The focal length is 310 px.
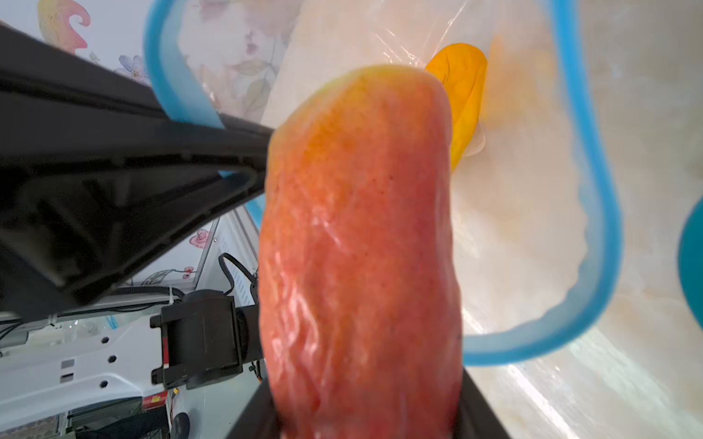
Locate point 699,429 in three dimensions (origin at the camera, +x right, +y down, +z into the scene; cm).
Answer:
(17.7, 9.9, 15.2)

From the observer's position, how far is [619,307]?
0.175m

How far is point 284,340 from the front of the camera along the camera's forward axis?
0.069 meters

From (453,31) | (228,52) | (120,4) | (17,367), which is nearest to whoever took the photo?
(453,31)

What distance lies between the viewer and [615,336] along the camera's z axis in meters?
0.177

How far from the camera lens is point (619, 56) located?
0.174 metres

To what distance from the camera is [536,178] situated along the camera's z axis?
20.9cm

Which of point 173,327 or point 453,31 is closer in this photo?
point 453,31

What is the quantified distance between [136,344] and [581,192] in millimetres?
395

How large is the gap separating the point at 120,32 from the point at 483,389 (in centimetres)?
57.9

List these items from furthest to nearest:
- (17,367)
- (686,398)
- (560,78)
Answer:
(17,367)
(560,78)
(686,398)

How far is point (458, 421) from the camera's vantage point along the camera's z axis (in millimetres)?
74

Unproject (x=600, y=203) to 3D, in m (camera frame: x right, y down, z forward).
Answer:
(0.155, -0.010, 0.182)

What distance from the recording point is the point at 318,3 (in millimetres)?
421

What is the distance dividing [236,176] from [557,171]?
201 millimetres

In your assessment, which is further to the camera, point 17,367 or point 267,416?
point 17,367

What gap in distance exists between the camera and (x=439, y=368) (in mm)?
65

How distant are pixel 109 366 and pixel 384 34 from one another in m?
0.399

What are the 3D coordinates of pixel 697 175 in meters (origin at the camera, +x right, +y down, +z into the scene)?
(0.184, -0.022, 0.151)

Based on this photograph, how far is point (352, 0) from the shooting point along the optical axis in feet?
1.201

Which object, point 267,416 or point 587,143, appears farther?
point 587,143

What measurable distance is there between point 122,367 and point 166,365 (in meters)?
0.035
